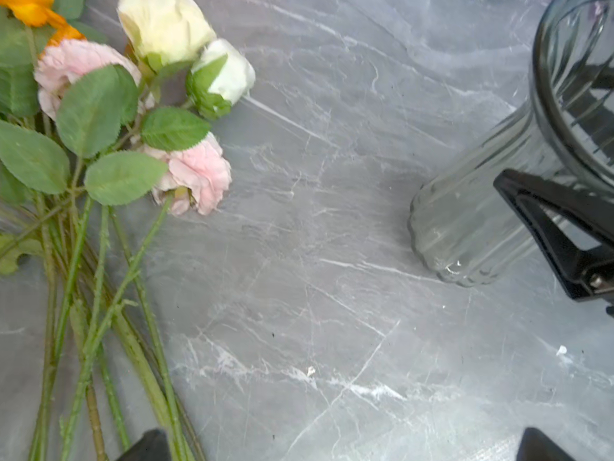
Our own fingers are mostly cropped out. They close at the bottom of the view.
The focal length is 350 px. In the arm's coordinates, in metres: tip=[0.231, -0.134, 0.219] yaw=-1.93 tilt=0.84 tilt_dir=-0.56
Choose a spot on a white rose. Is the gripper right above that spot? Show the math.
White rose: pixel (164, 22)
Going straight down, the gripper lands at: (294, 406)
Error right in the image ~ -0.121 m
Error up in the image ~ 0.270 m
Image right, in the arm's axes = (cos(yaw), sin(yaw)) = (cos(-1.93), sin(-1.93)) = (-0.352, -0.936)
Image up, in the arm's axes = (-sin(yaw), cos(yaw)) = (0.936, -0.352)
Move = error right * image right + error up * image up = -0.121 * (-0.352, -0.936) + 0.270 * (0.936, -0.352) = (0.295, 0.018) m
New position = tip + move = (0.231, -0.134) + (0.295, 0.018) = (0.526, -0.116) m
Distance to move = sqrt(0.295**2 + 0.018**2) = 0.296 m
Lined up (within 0.02 m)? 0.296 >= 0.02, so no
